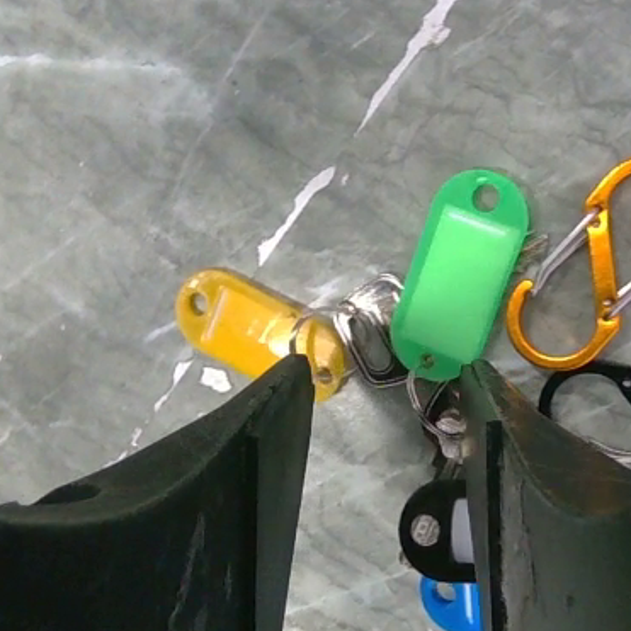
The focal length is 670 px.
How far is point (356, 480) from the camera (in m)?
0.167
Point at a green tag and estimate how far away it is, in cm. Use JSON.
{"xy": [458, 276], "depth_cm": 14.9}
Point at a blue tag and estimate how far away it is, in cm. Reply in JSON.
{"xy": [449, 608], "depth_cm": 16.1}
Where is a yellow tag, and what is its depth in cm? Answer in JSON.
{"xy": [242, 324], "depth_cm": 16.7}
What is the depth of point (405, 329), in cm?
15.3
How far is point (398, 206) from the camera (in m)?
0.156
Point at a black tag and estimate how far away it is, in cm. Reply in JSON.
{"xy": [432, 528], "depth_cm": 14.7}
